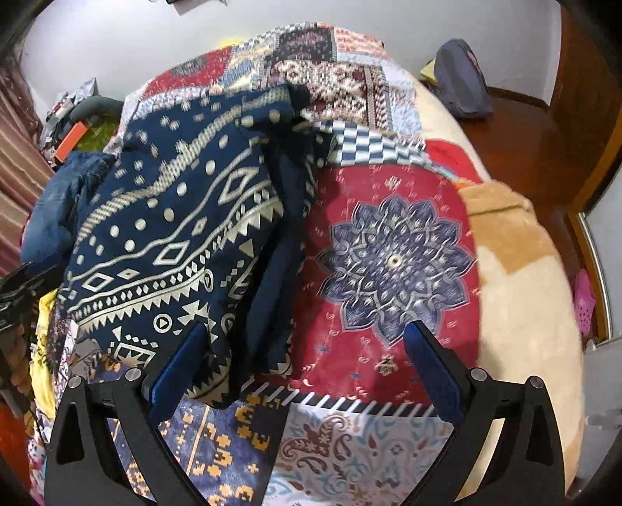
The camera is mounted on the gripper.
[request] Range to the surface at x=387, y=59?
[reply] Approximately 342 mm.
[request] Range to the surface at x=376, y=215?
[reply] Approximately 191 mm.
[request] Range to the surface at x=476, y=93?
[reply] Approximately 732 mm.
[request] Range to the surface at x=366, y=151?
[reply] Approximately 229 mm.
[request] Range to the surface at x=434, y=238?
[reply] Approximately 164 mm.
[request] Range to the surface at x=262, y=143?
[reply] Approximately 148 mm.
